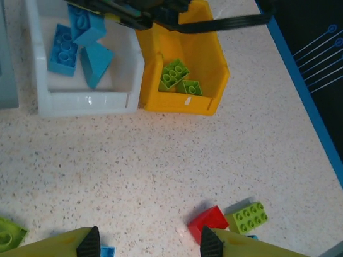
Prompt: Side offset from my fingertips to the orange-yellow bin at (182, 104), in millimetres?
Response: Right by 44 millimetres

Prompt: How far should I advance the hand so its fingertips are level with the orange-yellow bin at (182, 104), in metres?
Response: 0.279 metres

